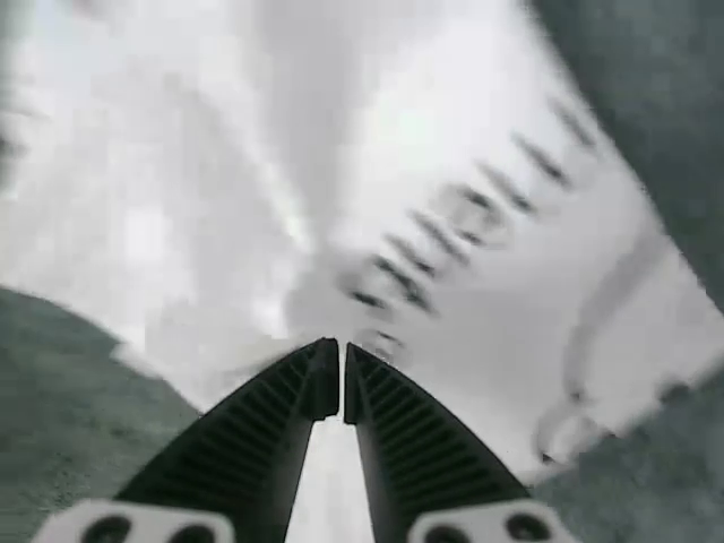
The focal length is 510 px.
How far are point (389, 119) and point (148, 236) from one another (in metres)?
0.08

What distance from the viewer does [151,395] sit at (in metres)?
0.18

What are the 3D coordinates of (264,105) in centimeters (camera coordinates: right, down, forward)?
(-2.8, -4.2, 12.9)

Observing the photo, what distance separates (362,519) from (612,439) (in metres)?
0.10

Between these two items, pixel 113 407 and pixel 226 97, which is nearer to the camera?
pixel 226 97

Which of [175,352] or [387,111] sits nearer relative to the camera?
[387,111]

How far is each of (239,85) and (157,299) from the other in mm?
72

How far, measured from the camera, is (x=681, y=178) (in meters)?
0.13

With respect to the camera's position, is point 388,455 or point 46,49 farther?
point 46,49

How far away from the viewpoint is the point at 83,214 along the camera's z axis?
5.73 inches

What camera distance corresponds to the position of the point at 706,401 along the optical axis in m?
0.17

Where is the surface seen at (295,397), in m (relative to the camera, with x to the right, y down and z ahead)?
(-0.017, 0.027, 0.109)

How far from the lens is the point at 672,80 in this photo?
0.403 feet

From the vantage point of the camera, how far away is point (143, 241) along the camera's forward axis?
0.15m

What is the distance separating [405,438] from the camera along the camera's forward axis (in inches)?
3.82

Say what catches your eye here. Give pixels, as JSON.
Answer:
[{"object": "white shirt", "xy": [430, 170]}]

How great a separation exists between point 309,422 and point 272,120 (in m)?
0.07

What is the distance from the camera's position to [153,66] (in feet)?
0.41
